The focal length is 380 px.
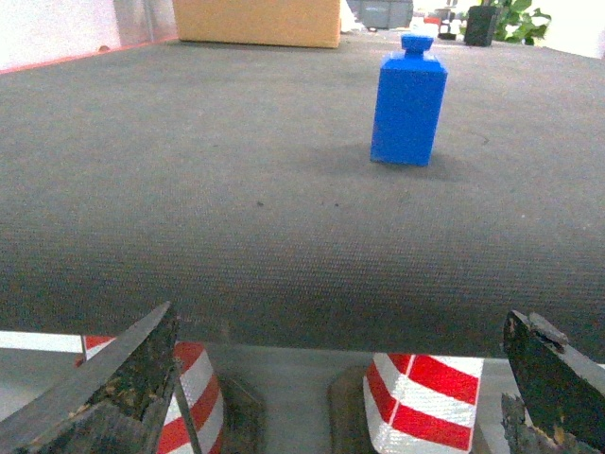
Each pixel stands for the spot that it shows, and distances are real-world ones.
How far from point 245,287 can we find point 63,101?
382 millimetres

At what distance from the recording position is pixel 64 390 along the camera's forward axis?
2.65 inches

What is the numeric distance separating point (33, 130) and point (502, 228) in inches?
15.29

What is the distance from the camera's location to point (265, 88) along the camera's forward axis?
1.728ft

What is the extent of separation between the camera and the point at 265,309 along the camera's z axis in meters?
0.207

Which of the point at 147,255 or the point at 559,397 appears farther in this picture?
the point at 147,255

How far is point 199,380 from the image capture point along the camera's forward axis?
2.310 ft

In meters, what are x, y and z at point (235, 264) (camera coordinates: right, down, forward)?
(-0.040, 0.015, 0.205)

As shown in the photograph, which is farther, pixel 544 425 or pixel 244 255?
pixel 244 255

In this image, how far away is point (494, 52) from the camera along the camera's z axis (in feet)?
3.692

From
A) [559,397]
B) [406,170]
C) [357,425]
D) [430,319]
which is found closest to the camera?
[559,397]

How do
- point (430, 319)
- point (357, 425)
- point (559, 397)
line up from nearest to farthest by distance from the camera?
point (559, 397)
point (430, 319)
point (357, 425)

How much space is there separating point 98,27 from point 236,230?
91.7cm

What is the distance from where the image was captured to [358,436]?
91.1 cm

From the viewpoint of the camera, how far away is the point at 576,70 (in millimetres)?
803

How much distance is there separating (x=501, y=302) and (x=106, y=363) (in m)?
0.188

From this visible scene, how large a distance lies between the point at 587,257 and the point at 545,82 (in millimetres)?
597

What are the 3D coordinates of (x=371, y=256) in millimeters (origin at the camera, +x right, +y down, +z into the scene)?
(32, 11, 201)

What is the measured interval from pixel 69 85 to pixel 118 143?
0.286m

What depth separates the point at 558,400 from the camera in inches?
3.10

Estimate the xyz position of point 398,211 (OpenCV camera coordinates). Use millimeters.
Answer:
(53, -15, 231)

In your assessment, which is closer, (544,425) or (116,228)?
(544,425)

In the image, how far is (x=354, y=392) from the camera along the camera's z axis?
104.1 centimetres
